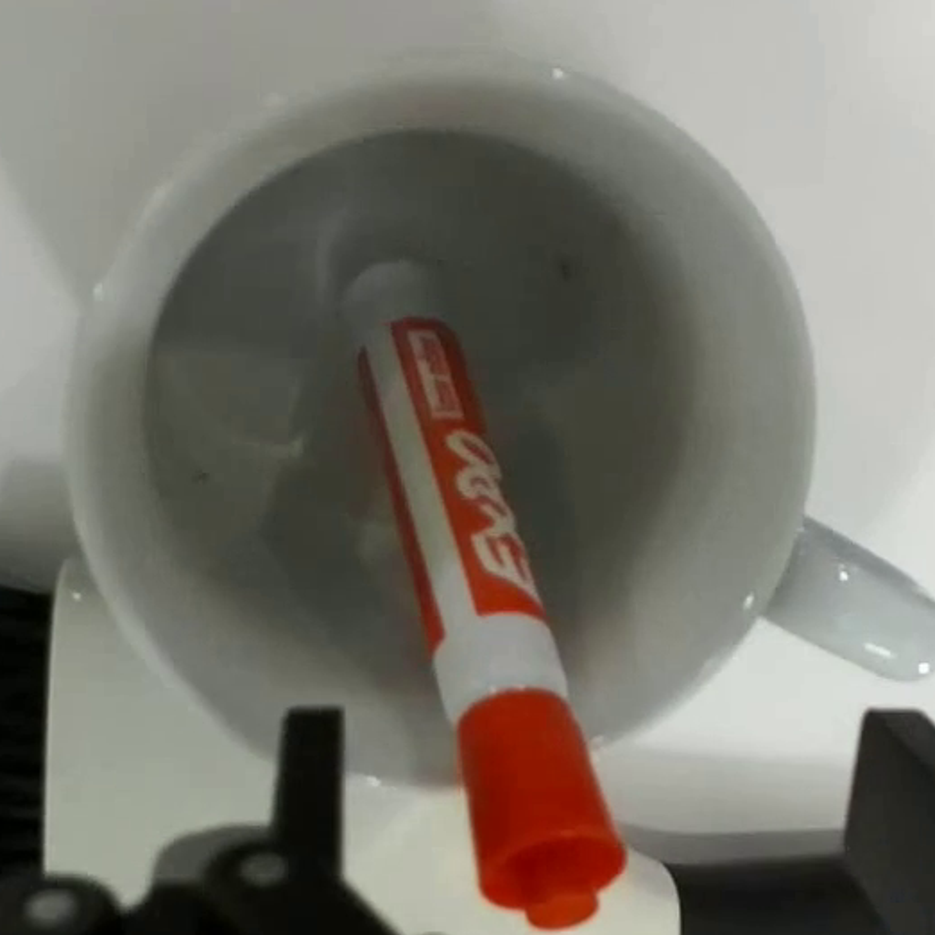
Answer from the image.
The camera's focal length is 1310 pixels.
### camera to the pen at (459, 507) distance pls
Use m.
0.193

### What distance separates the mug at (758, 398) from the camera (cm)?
17.6

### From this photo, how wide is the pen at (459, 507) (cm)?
1.7

